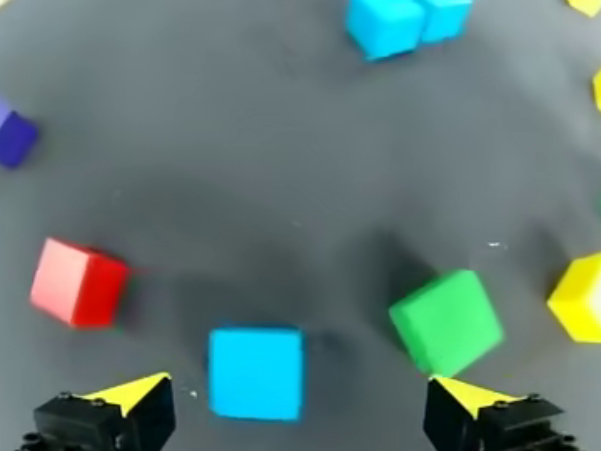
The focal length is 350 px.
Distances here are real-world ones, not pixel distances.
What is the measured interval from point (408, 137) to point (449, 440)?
131mm

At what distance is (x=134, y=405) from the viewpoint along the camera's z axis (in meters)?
0.07

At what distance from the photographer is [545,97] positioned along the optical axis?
0.17m

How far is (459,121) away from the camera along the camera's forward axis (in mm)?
163

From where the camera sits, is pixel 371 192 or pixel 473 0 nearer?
pixel 371 192

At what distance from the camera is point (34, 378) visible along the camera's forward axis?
0.13 meters

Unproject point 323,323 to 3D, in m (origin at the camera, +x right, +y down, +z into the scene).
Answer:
(0.009, 0.040, 0.140)

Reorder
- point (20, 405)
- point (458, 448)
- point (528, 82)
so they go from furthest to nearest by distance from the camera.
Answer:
point (528, 82) > point (20, 405) > point (458, 448)

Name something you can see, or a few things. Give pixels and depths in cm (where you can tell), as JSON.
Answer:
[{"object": "red cube", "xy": [79, 283], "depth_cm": 11.7}, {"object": "loose blue cube", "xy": [256, 373], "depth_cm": 10.3}, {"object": "purple cube", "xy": [4, 132]}]

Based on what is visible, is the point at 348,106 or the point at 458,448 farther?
the point at 348,106

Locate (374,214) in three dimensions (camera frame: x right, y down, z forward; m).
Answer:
(0.032, -0.005, 0.151)

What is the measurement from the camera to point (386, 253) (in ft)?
0.48

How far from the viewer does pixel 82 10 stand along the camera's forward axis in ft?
0.65

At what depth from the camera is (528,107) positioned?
165mm

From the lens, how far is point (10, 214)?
0.16 meters

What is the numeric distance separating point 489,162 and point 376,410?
0.423 feet

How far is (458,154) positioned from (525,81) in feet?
0.27

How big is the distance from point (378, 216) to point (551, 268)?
0.313ft
